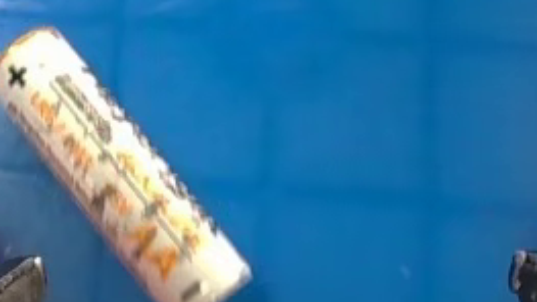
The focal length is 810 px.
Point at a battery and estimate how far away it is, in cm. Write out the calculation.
Location: (133, 198)
Edges: (80, 203), (150, 146)
Apparent size = √((150 - 80)² + (203 - 146)²) = 90 px
True size ≈ 1.3 cm
Distance = focal length · true size / apparent size = 810 · 1.3 / 90 = 11.7 cm
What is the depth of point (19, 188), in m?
0.122
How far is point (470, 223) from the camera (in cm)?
12.2
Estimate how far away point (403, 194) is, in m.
0.122
